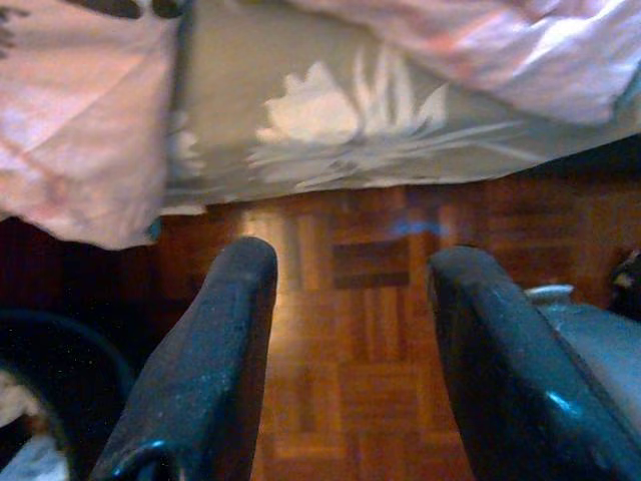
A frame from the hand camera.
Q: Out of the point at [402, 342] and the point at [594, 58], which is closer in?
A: the point at [594, 58]
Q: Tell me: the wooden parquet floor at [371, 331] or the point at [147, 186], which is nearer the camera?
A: the point at [147, 186]
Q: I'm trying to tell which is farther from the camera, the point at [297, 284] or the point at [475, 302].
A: the point at [297, 284]
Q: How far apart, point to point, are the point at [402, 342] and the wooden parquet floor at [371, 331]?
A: roughly 5.6 cm
